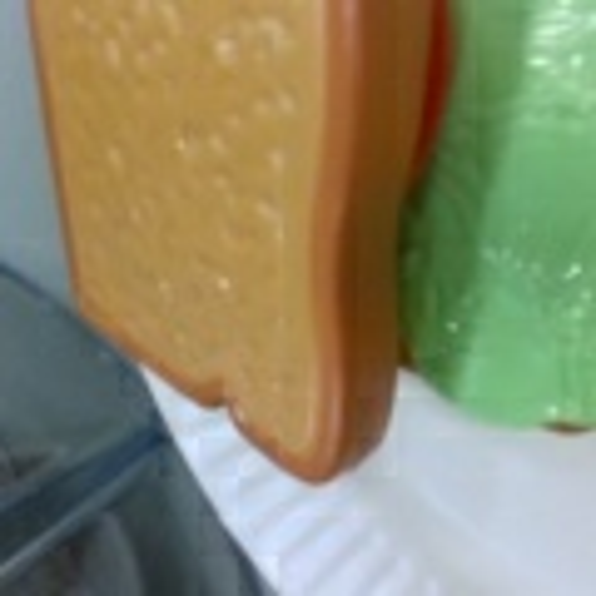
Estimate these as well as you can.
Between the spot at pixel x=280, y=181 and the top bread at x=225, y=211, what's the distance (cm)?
My estimate is 1.3 centimetres.
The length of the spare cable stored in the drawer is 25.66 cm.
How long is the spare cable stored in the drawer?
25.66 cm
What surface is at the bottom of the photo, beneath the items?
The items are on a white plate with a ridged rim.
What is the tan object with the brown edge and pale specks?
A toy slice of bread
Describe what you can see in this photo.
A toy slice of bread stands in front of a shiny, light green object, with a bit of something red between them. They are over a white plate with a ridged rim. Some grey, see-through containers are at the lower left.
